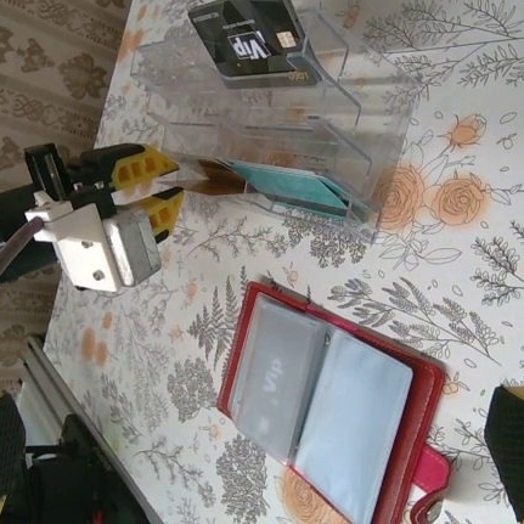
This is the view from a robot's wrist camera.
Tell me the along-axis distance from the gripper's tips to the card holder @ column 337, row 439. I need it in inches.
About 5.1 inches, forward only.
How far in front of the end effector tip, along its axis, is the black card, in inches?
Approx. 8.4 inches.
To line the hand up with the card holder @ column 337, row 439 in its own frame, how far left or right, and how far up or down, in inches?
It's 2.0 inches to the right and 6.1 inches down in the gripper's frame.
